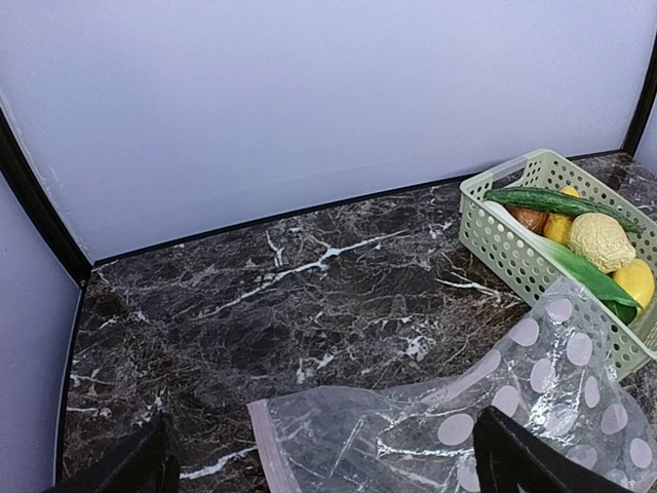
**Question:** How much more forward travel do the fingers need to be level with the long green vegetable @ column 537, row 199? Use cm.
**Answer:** Around 29.7 cm.

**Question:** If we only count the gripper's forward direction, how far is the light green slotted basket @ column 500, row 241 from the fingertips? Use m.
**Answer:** Around 0.270 m.

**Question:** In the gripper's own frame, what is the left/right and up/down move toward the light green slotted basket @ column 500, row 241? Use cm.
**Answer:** 19.8 cm right; 5.3 cm down.

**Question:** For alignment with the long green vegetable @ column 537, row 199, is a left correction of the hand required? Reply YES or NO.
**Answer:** NO.

